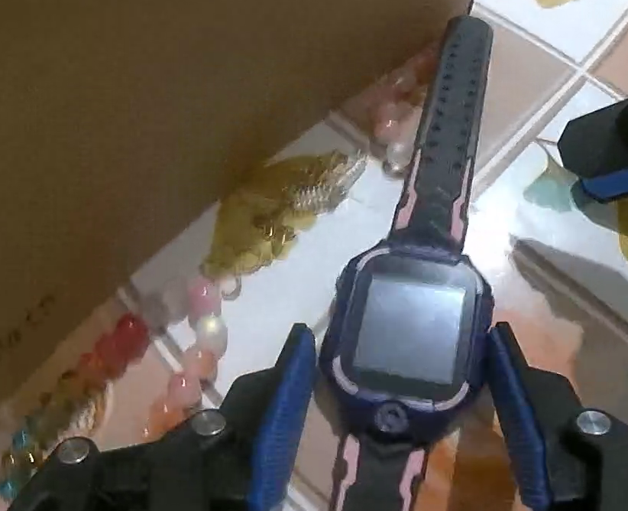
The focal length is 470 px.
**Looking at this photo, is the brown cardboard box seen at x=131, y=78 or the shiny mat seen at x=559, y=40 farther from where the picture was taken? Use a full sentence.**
Between the brown cardboard box seen at x=131, y=78 and the shiny mat seen at x=559, y=40, the greater distance from the camera belongs to the shiny mat.

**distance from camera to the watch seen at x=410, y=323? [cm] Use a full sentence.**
The z-distance from the camera to the watch seen at x=410, y=323 is 10.9cm.

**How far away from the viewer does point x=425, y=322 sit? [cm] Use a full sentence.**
Point x=425, y=322 sits 10.8cm from the camera.

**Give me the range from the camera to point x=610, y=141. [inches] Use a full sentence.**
The z-distance from the camera to point x=610, y=141 is 3.9in.

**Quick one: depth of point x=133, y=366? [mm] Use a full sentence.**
The z-distance from the camera to point x=133, y=366 is 130mm.

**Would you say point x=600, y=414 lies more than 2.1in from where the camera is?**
yes

